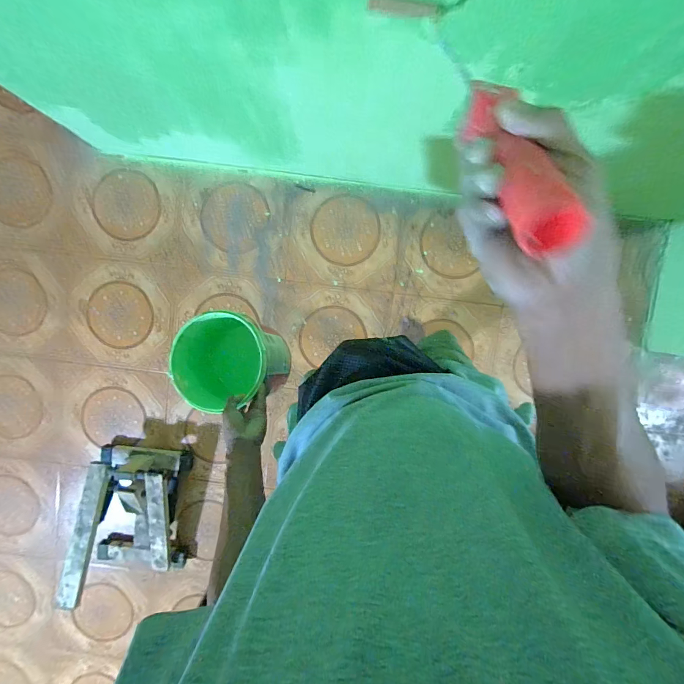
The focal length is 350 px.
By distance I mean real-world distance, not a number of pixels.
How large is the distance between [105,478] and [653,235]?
6.816 ft

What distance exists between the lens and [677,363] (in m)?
1.27

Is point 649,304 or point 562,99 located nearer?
point 562,99

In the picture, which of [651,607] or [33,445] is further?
[33,445]

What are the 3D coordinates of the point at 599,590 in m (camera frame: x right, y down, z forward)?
(0.149, 0.143, 0.203)

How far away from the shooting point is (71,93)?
0.95m

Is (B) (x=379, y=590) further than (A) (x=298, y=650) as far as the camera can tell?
Yes

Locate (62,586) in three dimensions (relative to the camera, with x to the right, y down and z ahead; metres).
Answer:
(-0.924, 0.808, 1.165)

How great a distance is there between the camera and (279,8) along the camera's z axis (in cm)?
58.1

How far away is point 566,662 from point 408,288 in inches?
46.36

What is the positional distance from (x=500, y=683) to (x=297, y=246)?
124.6 cm

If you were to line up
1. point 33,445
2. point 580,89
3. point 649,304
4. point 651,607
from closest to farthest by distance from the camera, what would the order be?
1. point 651,607
2. point 580,89
3. point 649,304
4. point 33,445

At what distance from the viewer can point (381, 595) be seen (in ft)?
0.73

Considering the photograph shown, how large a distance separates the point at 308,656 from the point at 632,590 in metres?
0.19

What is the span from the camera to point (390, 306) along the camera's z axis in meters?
1.29

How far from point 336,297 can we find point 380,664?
116.5 cm

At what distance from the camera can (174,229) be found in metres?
1.30

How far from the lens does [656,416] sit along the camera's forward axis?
1.30 m

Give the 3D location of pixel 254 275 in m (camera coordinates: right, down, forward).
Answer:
(-0.323, -0.244, 1.296)

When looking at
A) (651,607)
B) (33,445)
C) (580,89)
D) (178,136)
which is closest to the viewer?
(651,607)

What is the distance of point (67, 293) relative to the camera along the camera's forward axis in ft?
4.28

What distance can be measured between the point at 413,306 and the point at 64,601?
1.55 m

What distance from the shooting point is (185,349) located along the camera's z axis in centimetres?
67.0
